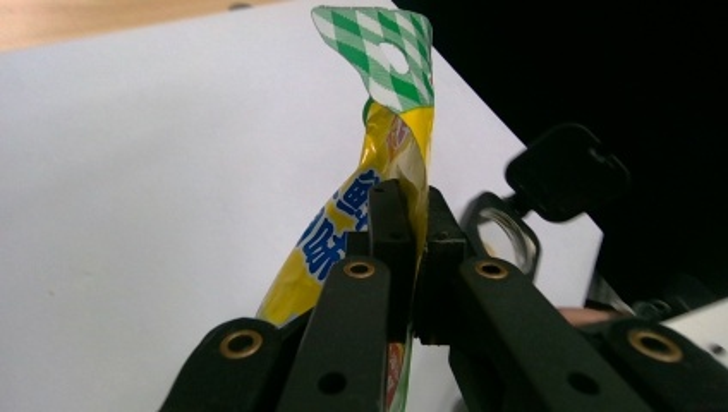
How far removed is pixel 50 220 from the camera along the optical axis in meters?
0.219

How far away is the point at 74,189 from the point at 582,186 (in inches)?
14.23

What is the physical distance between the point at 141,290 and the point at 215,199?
3.15 inches

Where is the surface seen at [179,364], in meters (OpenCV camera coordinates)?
(-0.109, 0.094, 0.219)

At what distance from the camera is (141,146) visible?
0.876 ft

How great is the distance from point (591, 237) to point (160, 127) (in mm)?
546

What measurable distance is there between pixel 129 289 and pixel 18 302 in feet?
0.163

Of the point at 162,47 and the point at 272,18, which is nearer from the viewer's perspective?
the point at 162,47

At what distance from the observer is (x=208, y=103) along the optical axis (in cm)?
31.2

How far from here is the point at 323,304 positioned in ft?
0.215

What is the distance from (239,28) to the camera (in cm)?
37.1

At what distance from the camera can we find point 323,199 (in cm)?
32.8

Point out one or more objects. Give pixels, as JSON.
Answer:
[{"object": "pouch", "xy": [378, 172]}]

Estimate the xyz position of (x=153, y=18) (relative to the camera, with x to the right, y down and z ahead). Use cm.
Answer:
(-19.8, -17.7, 34.8)

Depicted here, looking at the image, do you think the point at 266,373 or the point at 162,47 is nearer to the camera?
the point at 266,373

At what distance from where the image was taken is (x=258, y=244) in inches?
10.97

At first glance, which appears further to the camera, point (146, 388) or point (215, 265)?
point (215, 265)

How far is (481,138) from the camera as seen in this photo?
504 mm
